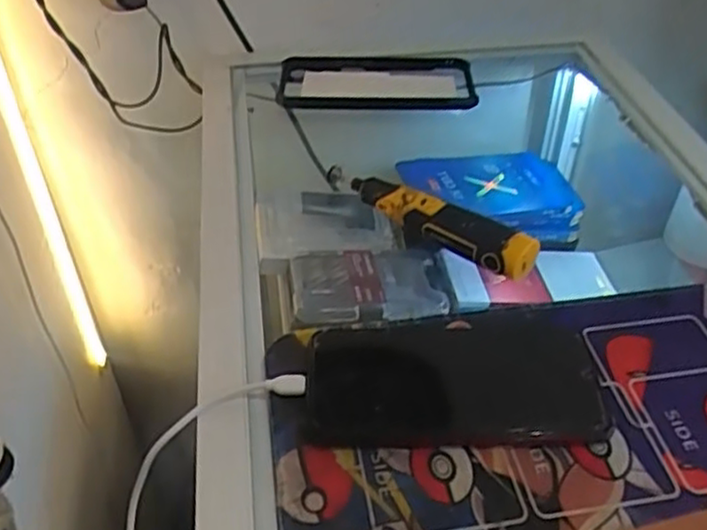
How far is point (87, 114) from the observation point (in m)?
0.67

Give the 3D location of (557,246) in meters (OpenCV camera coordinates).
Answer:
(0.219, -0.020, 0.765)

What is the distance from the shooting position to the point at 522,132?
2.659 ft

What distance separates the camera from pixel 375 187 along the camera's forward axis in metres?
0.50

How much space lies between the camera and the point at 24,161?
0.68 m

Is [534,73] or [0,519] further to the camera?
[534,73]

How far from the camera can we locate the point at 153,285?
0.87m

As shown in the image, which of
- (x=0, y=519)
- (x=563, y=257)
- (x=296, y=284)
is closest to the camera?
(x=0, y=519)

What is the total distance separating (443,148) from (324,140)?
15.7 centimetres

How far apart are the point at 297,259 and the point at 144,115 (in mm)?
201

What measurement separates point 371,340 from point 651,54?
0.55 m

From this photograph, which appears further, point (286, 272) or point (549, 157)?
point (549, 157)

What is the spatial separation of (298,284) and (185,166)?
0.17m

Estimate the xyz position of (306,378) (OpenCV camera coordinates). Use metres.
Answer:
(-0.025, 0.061, 0.385)

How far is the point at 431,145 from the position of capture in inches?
29.74

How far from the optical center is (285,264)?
72.4 cm

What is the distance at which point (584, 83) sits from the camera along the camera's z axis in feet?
2.40

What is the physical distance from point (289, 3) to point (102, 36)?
0.778ft

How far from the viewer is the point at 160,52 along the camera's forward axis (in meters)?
0.67

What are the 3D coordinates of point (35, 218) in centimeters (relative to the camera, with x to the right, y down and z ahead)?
(-32.0, -4.7, 71.5)

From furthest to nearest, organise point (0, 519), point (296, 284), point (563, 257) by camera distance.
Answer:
point (563, 257), point (296, 284), point (0, 519)

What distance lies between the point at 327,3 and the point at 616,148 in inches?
14.88

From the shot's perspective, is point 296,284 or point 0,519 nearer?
point 0,519
